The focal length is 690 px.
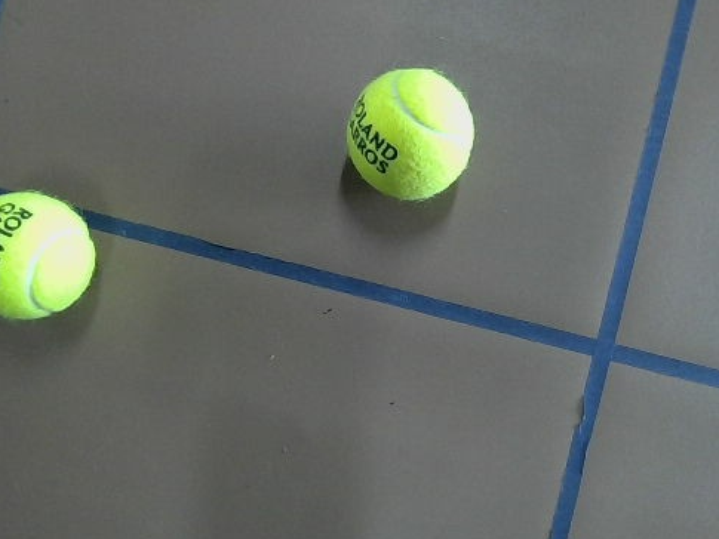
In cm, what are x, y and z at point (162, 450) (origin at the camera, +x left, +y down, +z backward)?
(11.4, 10.5, -39.6)

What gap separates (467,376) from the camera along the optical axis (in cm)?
39.0

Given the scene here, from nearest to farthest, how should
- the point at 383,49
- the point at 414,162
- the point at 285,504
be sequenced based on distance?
the point at 414,162
the point at 285,504
the point at 383,49

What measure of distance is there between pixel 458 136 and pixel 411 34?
0.099 meters

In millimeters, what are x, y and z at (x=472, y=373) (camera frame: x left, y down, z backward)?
(-65, 60, -390)

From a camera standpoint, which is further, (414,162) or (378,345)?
(378,345)

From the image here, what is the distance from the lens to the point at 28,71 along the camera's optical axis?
0.425 meters

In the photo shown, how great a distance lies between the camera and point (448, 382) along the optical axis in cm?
39.0

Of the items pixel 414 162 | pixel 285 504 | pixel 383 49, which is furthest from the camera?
pixel 383 49

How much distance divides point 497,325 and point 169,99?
0.775ft

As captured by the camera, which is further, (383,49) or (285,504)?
(383,49)

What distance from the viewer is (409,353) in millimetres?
394

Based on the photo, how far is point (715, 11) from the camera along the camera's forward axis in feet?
1.325

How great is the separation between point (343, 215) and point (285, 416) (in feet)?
0.400

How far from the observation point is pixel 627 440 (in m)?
0.381

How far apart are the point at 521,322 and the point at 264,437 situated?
0.531 feet

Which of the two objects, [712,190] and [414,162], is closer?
[414,162]

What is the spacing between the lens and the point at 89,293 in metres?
0.408

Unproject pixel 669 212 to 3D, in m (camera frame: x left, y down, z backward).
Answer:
(-0.179, -0.033, -0.393)

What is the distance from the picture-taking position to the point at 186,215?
410 millimetres

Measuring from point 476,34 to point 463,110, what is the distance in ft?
0.279

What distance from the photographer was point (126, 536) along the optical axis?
392mm

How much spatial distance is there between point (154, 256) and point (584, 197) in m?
0.254
